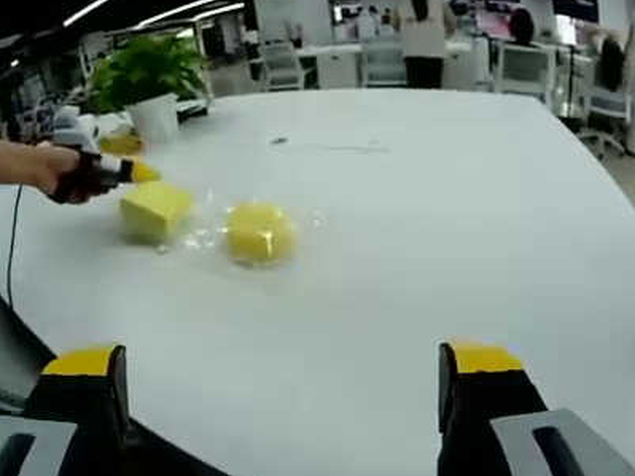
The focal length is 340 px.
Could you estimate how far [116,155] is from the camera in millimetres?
781

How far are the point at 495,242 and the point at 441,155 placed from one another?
26.5 centimetres

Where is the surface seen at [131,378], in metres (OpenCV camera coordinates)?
(-0.159, 0.130, 0.247)

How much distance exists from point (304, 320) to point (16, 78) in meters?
6.355

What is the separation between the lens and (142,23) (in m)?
4.302

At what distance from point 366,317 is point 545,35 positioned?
22.783 feet

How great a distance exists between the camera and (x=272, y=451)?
0.196 m

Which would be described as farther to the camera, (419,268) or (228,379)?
(419,268)

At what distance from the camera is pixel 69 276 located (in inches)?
14.62

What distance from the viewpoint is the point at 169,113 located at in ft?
2.817

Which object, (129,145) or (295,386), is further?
(129,145)

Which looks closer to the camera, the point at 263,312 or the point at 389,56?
the point at 263,312

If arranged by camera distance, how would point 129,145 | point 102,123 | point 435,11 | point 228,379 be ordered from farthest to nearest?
1. point 435,11
2. point 102,123
3. point 129,145
4. point 228,379

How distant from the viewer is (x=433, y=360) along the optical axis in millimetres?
245

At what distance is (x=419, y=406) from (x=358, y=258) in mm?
180

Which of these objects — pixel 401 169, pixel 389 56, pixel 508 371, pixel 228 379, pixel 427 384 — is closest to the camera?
pixel 508 371

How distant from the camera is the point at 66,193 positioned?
1.294ft

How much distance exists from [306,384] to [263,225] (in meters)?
0.184

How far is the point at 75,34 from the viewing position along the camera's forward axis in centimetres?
379.8

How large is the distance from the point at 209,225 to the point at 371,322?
27.1 centimetres

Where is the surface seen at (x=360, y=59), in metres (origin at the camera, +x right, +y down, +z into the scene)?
(0.452, -1.704, 2.915)

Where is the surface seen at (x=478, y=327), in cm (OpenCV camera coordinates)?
(14.0, 8.0, 26.3)

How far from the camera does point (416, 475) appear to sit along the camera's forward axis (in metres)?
0.171
